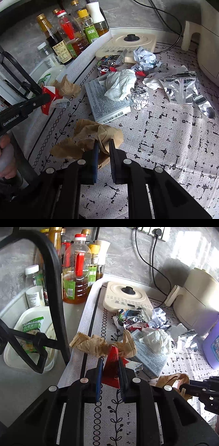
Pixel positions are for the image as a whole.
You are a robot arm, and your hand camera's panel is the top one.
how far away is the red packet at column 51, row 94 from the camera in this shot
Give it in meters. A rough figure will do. It's roughly 0.17m from the lens.
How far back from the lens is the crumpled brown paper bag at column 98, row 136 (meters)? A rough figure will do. 0.12m from the camera.
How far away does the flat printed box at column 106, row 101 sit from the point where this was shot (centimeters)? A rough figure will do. Maybe 18cm.
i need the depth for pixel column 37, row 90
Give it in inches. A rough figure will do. About 8in from the camera.
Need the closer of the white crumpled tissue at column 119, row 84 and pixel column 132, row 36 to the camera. The white crumpled tissue at column 119, row 84 is nearer the lens.
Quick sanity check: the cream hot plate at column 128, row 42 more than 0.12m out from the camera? yes
